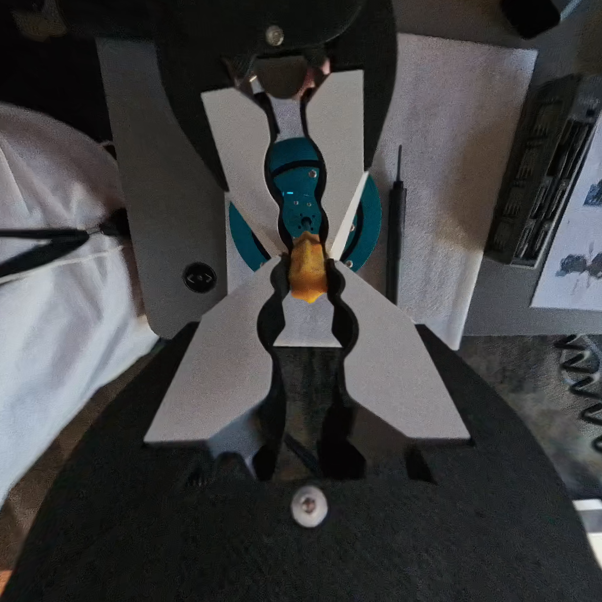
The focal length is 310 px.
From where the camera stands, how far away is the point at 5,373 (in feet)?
0.786

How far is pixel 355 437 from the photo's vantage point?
0.074m

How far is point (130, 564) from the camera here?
47mm

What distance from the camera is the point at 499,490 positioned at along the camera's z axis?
55 mm

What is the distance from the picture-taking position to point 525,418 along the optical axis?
53.93 inches

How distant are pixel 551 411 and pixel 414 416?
69.17 inches

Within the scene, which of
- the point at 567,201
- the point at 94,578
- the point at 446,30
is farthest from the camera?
the point at 567,201

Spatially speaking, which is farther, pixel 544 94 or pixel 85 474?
pixel 544 94

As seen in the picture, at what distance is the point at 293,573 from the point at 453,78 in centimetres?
36.0

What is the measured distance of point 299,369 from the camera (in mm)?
1259

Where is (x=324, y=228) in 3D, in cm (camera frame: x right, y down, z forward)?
(1.4, -3.9, 16.7)

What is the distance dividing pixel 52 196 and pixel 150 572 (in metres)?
0.335

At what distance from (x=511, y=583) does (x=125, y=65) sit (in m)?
0.372

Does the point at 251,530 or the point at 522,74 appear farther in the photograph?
the point at 522,74

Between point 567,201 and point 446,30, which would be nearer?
point 446,30

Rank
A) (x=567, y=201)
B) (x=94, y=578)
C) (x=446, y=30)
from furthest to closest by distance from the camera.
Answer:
(x=567, y=201), (x=446, y=30), (x=94, y=578)

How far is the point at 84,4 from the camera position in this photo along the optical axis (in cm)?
23.8

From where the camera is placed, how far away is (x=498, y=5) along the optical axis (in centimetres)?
25.2

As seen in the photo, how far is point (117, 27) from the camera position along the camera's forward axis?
0.246 metres

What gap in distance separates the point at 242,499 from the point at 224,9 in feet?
0.484

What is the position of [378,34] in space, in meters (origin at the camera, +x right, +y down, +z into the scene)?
(0.030, -0.102, 0.114)

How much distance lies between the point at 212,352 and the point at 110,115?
30.2cm

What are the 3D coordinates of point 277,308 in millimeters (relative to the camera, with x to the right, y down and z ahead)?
(-7, 3, 108)
